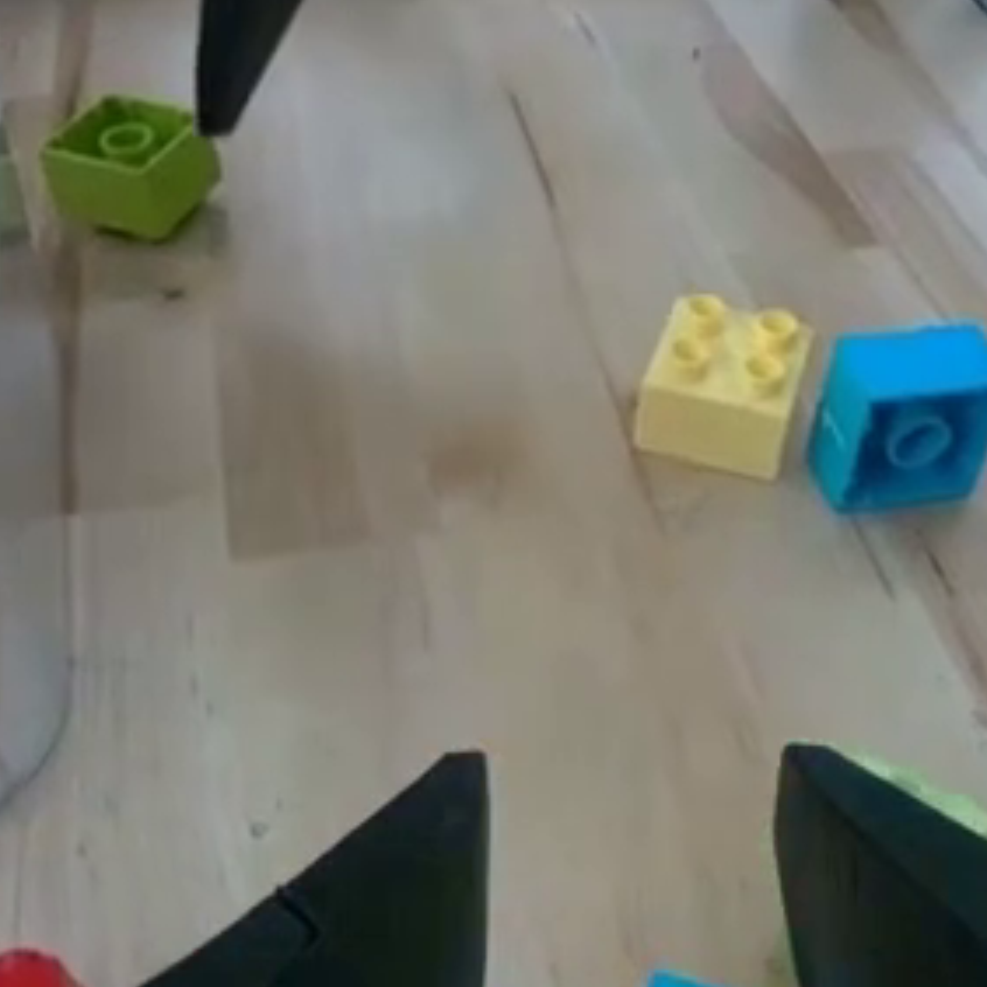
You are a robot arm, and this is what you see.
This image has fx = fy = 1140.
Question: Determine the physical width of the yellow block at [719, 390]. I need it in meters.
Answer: Around 0.030 m across.

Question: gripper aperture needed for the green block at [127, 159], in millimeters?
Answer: It measures about 42 mm.

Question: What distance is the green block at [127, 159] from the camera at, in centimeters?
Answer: That's 29.0 cm.

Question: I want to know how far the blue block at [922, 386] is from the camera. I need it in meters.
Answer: Roughly 0.220 m from the viewpoint.

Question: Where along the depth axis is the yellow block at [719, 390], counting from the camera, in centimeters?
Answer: 23.7 cm, roughly.

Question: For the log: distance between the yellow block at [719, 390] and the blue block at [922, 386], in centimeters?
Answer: Roughly 4.1 cm.

